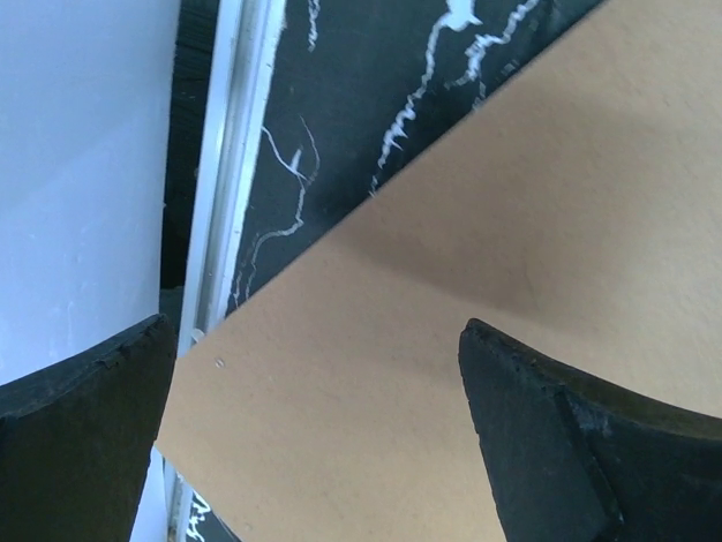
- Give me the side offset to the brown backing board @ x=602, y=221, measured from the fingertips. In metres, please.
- right 0.08m
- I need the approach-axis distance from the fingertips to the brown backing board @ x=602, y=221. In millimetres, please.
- 17mm
